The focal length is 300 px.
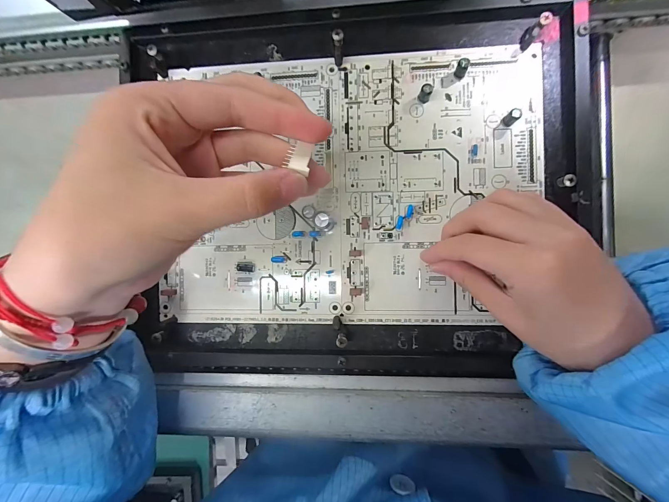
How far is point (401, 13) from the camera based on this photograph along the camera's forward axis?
0.218m

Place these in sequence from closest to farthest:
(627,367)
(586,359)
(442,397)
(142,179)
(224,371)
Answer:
1. (142,179)
2. (627,367)
3. (586,359)
4. (442,397)
5. (224,371)

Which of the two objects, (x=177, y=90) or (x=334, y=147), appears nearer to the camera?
(x=177, y=90)

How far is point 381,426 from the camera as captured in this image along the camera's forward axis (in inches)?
8.18

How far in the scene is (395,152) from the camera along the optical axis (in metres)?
0.219

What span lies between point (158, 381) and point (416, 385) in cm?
19.0

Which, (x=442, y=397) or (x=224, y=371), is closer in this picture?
(x=442, y=397)

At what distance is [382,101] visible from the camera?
220 mm

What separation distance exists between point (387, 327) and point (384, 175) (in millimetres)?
112

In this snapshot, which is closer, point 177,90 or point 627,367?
point 177,90

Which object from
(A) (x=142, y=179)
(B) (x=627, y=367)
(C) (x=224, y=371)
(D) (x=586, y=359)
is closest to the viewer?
(A) (x=142, y=179)

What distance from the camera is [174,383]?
225 millimetres

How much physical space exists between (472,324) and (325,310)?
106 mm

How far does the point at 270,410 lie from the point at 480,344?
6.23 inches

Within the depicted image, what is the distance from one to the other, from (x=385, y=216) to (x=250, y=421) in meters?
0.179

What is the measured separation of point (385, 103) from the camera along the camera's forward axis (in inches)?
8.66

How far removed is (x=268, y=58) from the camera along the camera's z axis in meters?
0.228

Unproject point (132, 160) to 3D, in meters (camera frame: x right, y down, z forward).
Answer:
(-0.071, -0.032, 0.104)

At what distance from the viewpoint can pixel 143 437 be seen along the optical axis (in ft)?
0.586

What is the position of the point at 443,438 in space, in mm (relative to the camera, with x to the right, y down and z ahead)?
(75, 130, 206)

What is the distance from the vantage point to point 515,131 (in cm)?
21.1

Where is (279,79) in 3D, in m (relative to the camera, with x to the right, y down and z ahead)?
(-0.042, -0.131, 0.228)

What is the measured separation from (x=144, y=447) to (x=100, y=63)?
1.091 feet
